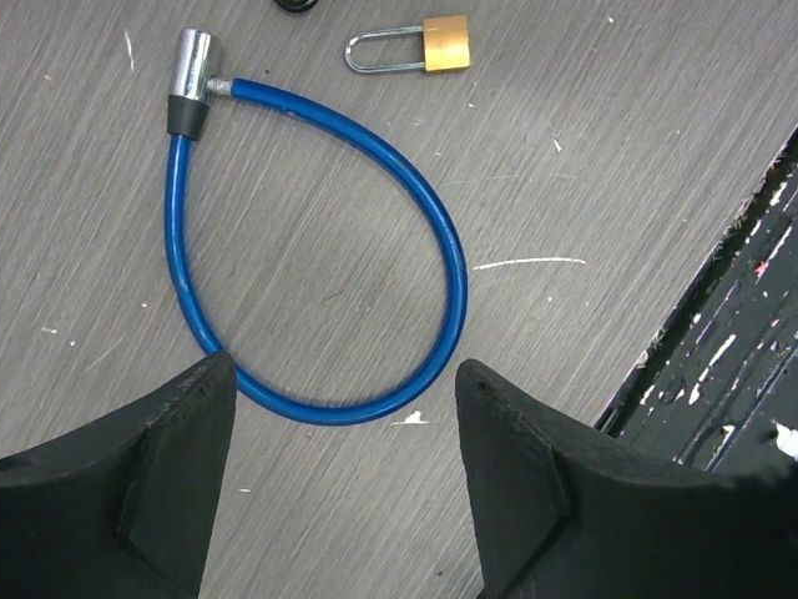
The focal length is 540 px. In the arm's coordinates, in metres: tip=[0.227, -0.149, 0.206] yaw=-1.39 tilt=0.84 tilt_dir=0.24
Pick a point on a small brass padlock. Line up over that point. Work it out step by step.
Small brass padlock: pixel (445, 44)
Spot straight below the gripper: (366, 319)
Error right in the picture: about 0.048 m
Error up in the picture: about 0.162 m
Picture right, in the arm's axes = (cos(yaw), sin(yaw)) = (cos(-1.39), sin(-1.39)) = (0.180, -0.984)
Picture up, in the arm's axes = (-sin(yaw), cos(yaw)) = (0.984, 0.180)
Move = error right * picture right + error up * picture up = 0.048 * (0.180, -0.984) + 0.162 * (0.984, 0.180) = (0.168, -0.018) m
New position = tip + move = (0.227, -0.149) + (0.168, -0.018) = (0.395, -0.167) m
Distance to move = sqrt(0.168^2 + (-0.018)^2) = 0.169 m
Lined up before the move (within 0.02 m)? 0.169 >= 0.02, so no
